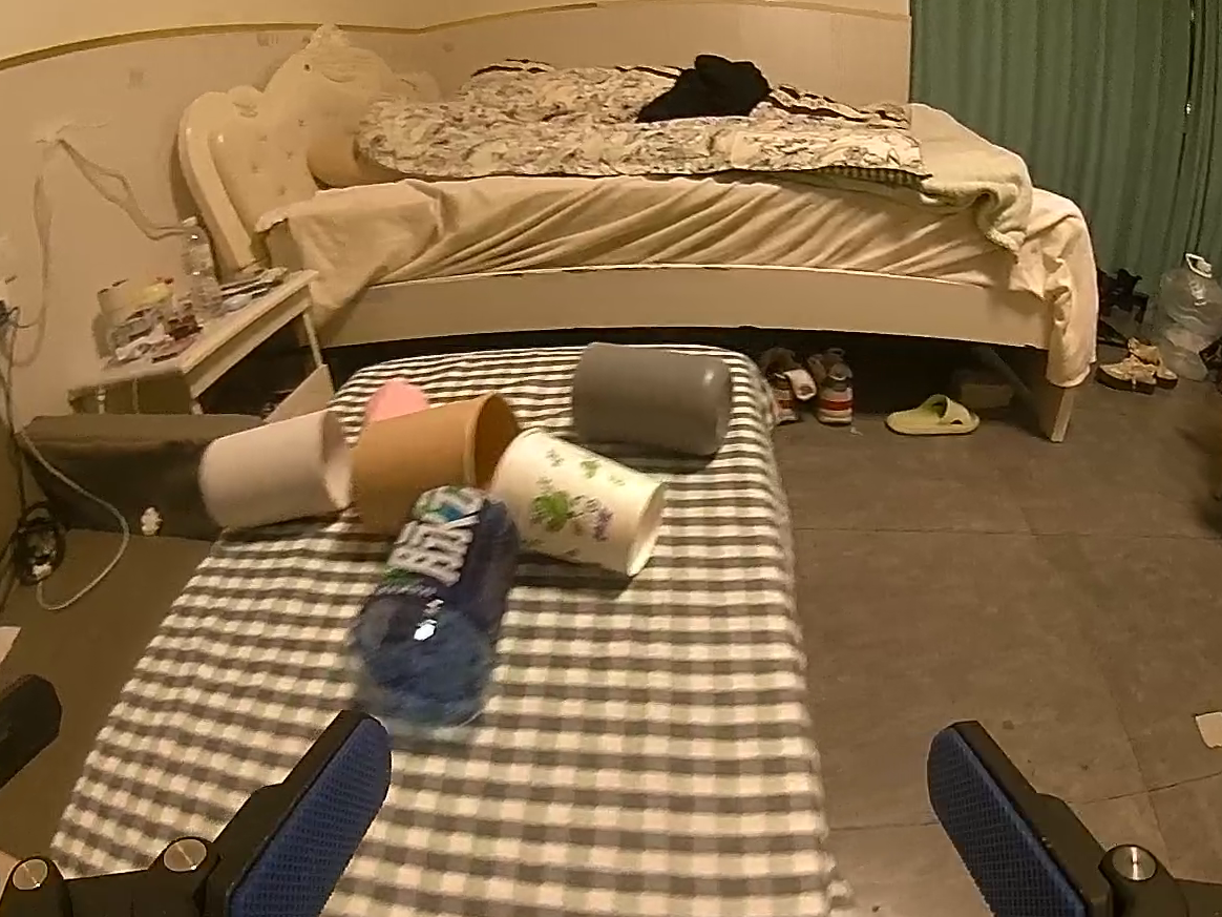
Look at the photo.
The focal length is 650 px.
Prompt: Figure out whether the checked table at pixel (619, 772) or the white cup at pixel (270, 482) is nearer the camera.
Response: the checked table

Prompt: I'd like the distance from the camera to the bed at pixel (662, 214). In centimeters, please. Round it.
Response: 119 cm

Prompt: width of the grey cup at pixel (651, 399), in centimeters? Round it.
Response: 8 cm

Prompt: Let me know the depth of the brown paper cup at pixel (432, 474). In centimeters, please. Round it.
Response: 34 cm

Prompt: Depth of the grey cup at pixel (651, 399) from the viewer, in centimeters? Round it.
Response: 42 cm

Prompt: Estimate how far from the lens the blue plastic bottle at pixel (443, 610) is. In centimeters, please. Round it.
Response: 26 cm

